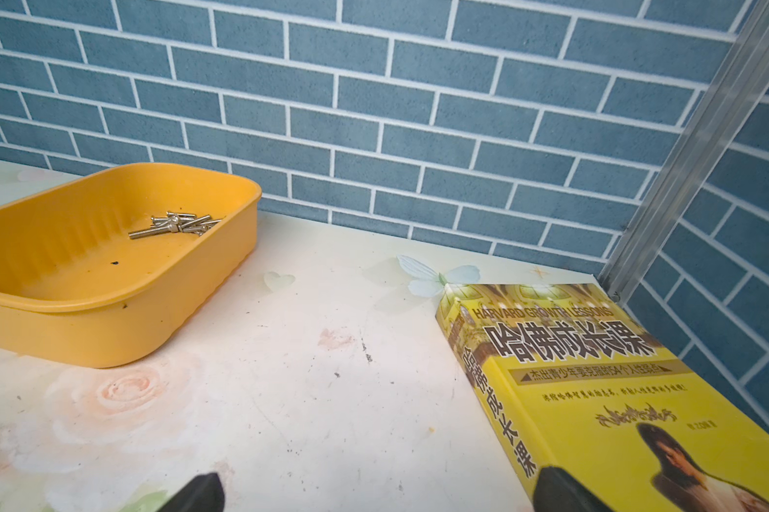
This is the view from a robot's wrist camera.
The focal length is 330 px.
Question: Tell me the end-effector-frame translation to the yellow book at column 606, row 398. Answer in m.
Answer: 0.161 meters right, 0.072 meters down and 0.112 meters forward

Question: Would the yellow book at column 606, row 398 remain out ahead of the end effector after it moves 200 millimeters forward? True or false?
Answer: False

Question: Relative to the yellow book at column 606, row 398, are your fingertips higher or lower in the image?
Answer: Lower

